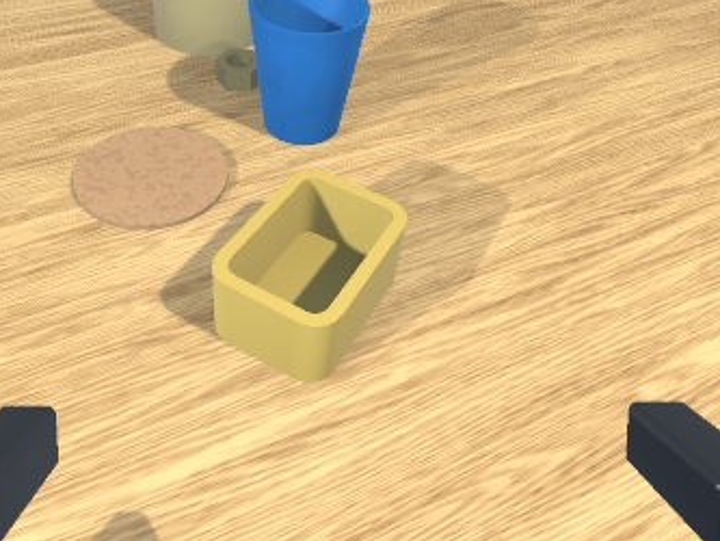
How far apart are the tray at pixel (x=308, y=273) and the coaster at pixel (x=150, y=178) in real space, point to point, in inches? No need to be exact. roughly 5 in
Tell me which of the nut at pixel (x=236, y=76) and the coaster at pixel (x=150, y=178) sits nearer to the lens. Should be the coaster.
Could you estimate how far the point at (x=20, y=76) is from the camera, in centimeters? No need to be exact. It's 49 cm away.
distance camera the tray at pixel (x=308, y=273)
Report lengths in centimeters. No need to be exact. The depth is 40 cm.
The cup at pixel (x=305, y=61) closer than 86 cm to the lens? Yes
